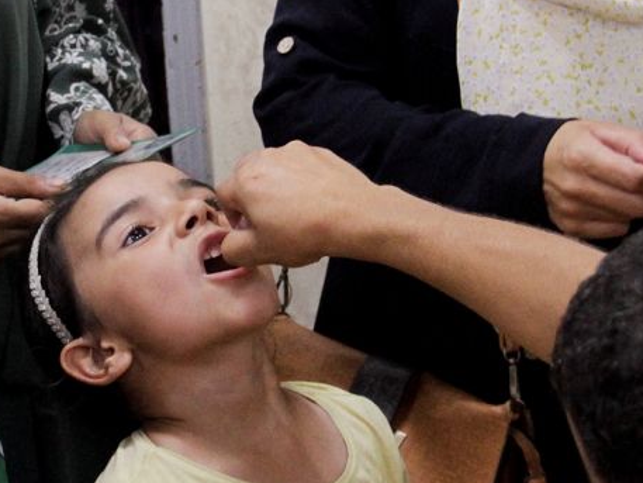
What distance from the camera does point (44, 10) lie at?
2.37m

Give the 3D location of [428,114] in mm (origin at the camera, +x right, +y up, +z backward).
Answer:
(123, 146, -2079)

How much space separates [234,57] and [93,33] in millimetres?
690

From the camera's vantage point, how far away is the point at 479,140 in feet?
6.60

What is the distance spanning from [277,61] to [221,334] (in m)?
0.38

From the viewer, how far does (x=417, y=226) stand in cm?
180

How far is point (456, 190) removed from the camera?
6.58ft

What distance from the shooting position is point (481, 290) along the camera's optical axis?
1738 mm

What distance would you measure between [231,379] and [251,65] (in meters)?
1.15

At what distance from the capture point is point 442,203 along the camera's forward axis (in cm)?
200

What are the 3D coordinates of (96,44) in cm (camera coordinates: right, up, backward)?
(-30, 26, -236)

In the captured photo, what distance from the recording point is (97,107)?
7.47 feet

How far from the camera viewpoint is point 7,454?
2339 mm

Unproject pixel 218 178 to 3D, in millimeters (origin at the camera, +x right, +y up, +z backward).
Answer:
(-180, 111, -3161)

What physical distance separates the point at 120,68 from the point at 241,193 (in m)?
0.54

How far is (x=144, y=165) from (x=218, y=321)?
0.23 m

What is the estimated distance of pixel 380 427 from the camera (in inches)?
80.7

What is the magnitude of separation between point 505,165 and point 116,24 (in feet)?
2.25
